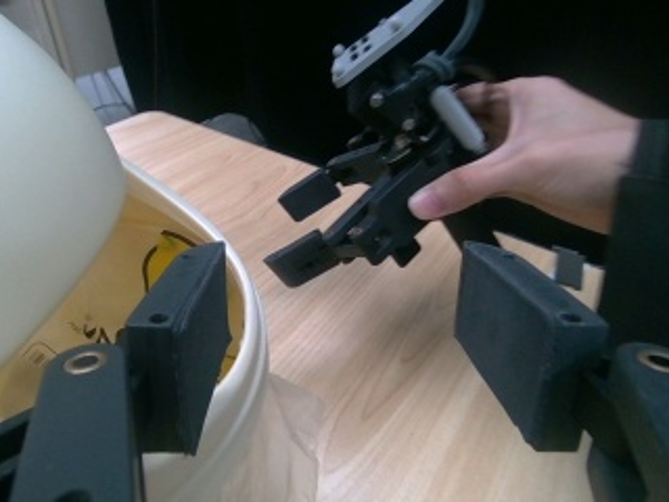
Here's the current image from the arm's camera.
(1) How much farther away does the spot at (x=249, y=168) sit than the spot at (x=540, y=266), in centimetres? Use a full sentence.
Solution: The depth of the spot at (x=249, y=168) exceeds that of the spot at (x=540, y=266) by 9.9 centimetres.
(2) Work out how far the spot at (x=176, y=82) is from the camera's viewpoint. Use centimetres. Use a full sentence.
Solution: The camera is separated from the spot at (x=176, y=82) by 135.8 centimetres.
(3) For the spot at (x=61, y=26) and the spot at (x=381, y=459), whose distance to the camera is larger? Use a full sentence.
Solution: Of the spot at (x=61, y=26) and the spot at (x=381, y=459), the camera is farther from the spot at (x=61, y=26).
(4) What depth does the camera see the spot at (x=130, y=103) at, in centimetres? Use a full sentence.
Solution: The picture puts the spot at (x=130, y=103) at a depth of 166.2 centimetres.
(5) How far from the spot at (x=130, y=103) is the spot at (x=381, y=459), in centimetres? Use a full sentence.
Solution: The spot at (x=381, y=459) and the spot at (x=130, y=103) sit about 176.0 centimetres from each other.
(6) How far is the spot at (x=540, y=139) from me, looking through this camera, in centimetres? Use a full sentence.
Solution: The estimated depth of the spot at (x=540, y=139) from the camera is 21.5 centimetres.
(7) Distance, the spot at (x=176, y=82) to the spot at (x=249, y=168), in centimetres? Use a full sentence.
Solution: distance from the spot at (x=176, y=82) to the spot at (x=249, y=168) is roughly 105.5 centimetres
